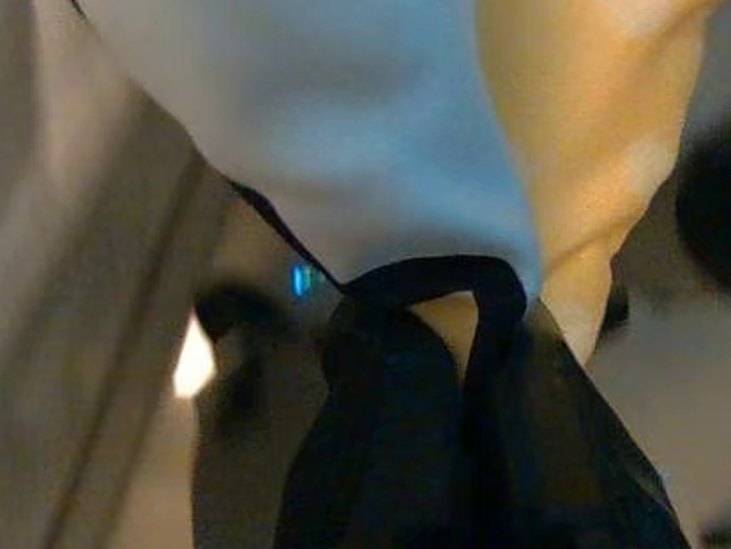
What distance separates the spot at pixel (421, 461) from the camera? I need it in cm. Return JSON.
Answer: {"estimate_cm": 6.4}
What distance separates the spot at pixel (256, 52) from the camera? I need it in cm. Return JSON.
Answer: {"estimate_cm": 6.7}
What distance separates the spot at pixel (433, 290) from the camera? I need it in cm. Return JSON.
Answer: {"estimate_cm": 7.7}
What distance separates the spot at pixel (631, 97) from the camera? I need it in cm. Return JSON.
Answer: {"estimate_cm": 9.9}
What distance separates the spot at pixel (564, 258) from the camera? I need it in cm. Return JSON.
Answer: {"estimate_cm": 9.9}
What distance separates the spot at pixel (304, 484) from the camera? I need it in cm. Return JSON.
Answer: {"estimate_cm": 6.5}
